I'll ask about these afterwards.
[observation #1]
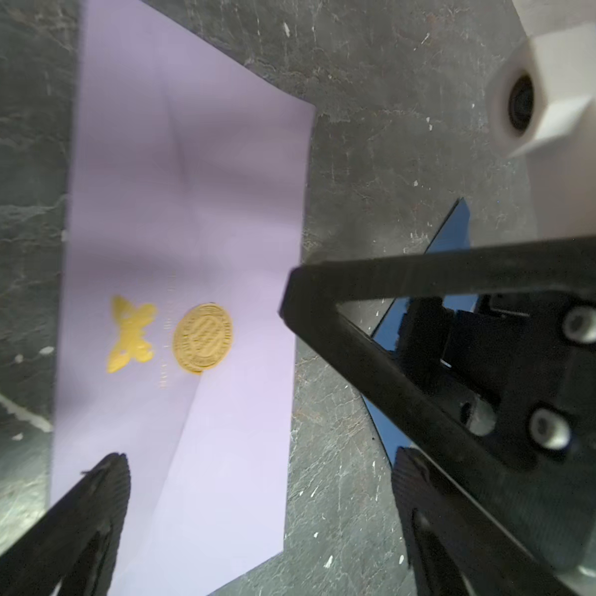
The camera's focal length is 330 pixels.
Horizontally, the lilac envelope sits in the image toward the left.
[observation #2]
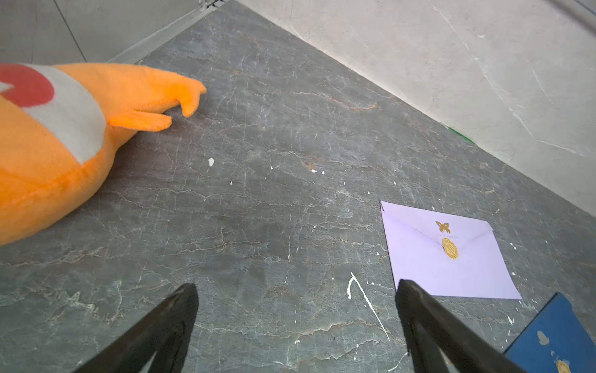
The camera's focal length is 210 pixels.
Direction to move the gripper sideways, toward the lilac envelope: right.
